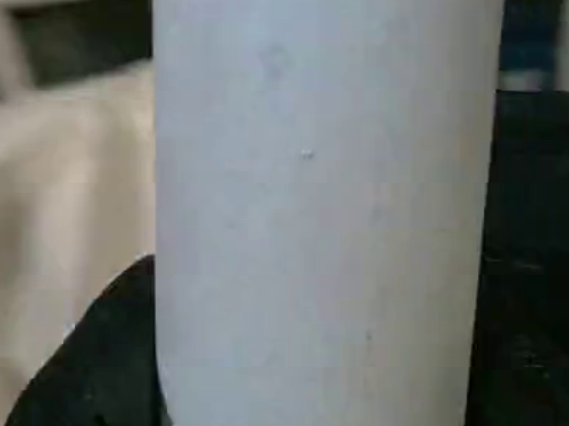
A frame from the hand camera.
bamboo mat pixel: Not found.
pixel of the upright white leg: (327, 215)
